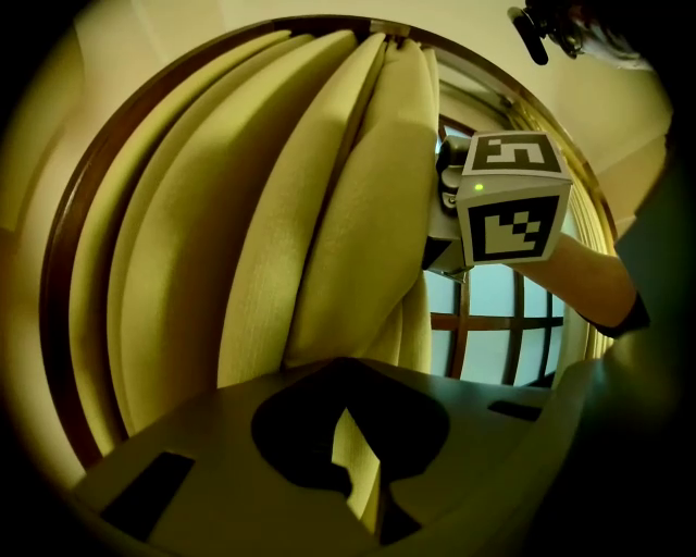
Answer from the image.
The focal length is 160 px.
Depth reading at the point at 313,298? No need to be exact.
It's 94 millimetres away.
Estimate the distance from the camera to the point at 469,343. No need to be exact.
359 millimetres, roughly.
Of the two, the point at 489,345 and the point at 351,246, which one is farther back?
the point at 489,345
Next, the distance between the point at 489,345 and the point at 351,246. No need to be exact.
I'd say 535 millimetres.
